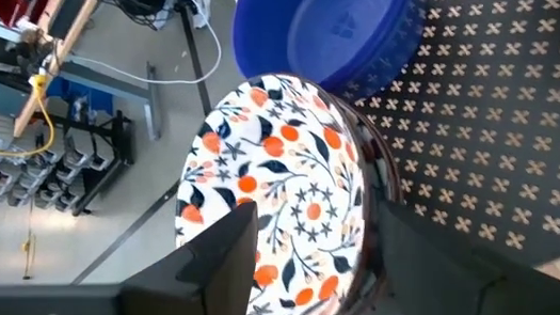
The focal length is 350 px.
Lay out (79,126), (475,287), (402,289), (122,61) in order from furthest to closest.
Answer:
(122,61) > (79,126) > (402,289) > (475,287)

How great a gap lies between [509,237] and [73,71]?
2696 millimetres

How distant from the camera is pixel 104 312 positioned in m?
0.035

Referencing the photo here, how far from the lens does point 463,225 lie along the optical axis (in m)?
0.158

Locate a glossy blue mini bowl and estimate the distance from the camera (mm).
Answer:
(330, 17), 238 mm

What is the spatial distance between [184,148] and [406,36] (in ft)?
7.206

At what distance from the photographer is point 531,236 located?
0.458ft

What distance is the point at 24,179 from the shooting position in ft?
8.717

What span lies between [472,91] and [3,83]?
8.162ft

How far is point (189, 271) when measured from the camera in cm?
6.4

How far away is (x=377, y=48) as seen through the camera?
16.0 centimetres

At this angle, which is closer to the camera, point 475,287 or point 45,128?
point 475,287

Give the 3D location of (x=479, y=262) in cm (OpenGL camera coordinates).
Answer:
(3.9, -2.0, -6.6)

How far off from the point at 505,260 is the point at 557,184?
99 millimetres

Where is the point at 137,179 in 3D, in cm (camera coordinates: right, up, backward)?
(-107.9, -16.9, -263.4)

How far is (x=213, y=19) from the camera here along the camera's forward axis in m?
2.351

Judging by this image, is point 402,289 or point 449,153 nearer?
point 402,289

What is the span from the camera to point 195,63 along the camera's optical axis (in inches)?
93.85

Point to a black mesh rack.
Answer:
(500, 124)
